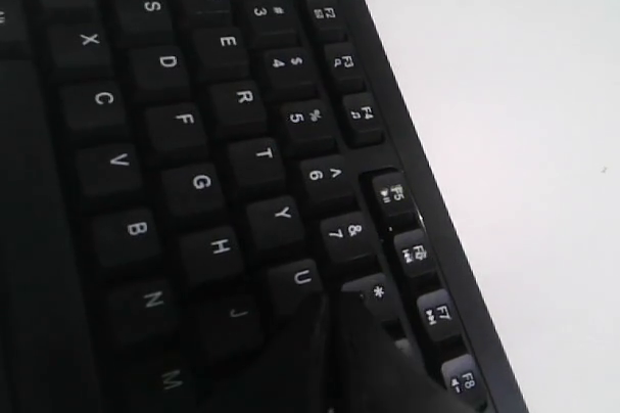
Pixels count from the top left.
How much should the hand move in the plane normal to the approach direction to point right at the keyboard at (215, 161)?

It's 3.3 cm to the left and 3.8 cm up in the gripper's frame.

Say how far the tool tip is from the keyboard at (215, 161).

Distance is 6.4 cm.

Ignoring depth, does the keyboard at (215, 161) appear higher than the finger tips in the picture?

Yes.

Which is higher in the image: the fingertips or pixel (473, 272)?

Pixel (473, 272) is higher in the image.

